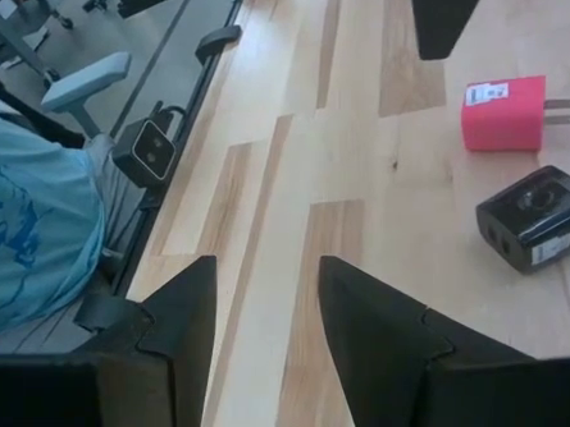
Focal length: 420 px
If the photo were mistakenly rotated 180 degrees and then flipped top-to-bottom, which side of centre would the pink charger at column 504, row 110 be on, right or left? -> left
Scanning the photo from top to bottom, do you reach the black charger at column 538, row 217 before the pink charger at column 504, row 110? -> no
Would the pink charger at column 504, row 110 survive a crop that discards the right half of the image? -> no
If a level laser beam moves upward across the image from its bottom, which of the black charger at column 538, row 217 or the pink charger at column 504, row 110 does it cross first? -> the black charger
